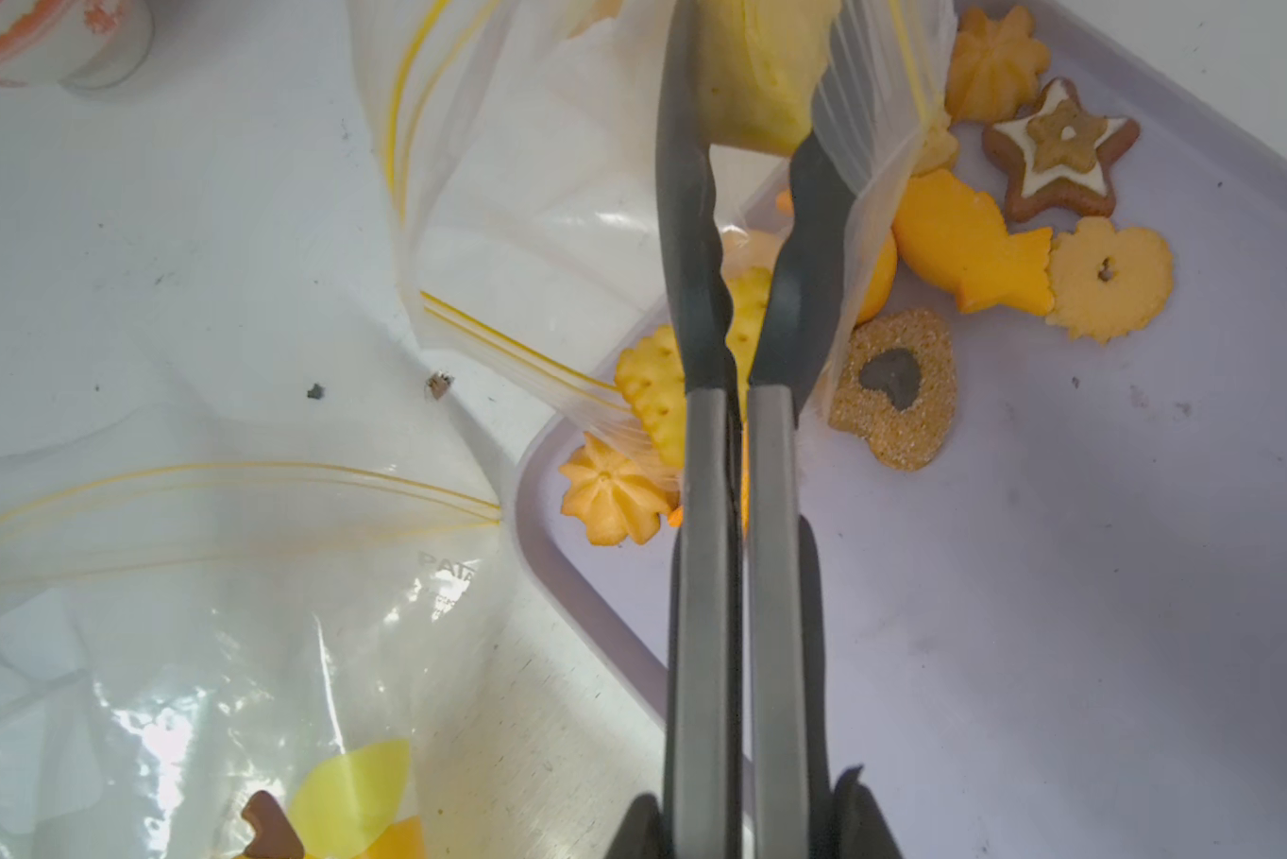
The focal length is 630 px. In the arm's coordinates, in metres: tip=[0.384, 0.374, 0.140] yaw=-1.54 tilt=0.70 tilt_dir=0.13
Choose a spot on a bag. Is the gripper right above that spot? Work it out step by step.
Bag: pixel (171, 603)
Going straight down, the gripper lands at: (696, 822)
Error right in the picture ≈ -0.208 m
Error up in the picture ≈ 0.031 m
Picture right, in the arm's axes = (cos(yaw), sin(yaw)) = (cos(-1.54), sin(-1.54)) = (0.031, -1.000)
Picture up, in the arm's axes = (-sin(yaw), cos(yaw)) = (1.000, 0.031)
Move = error right × picture right + error up × picture up = -0.208 × (0.031, -1.000) + 0.031 × (1.000, 0.031) = (0.025, 0.209) m
Target = tip + move = (0.384, 0.374) + (0.025, 0.209) = (0.409, 0.583) m
Distance to move = √(0.025² + 0.209²) = 0.210 m
Lined up (within 0.02 m)? 0.210 ≥ 0.02, so no
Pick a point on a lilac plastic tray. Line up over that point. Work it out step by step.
Lilac plastic tray: pixel (1204, 611)
Going straight down, the gripper lands at: (696, 822)
Error right in the picture ≈ 0.151 m
Error up in the picture ≈ 0.032 m
Picture right, in the arm's axes = (cos(yaw), sin(yaw)) = (cos(-1.54), sin(-1.54)) = (0.031, -1.000)
Picture up, in the arm's axes = (-sin(yaw), cos(yaw)) = (1.000, 0.031)
Move = error right × picture right + error up × picture up = 0.151 × (0.031, -1.000) + 0.032 × (1.000, 0.031) = (0.037, -0.150) m
Target = tip + move = (0.384, 0.374) + (0.037, -0.150) = (0.421, 0.224) m
Distance to move = √(0.037² + (-0.150)²) = 0.154 m
Lined up to begin with (within 0.02 m)? 0.154 ≥ 0.02, so no
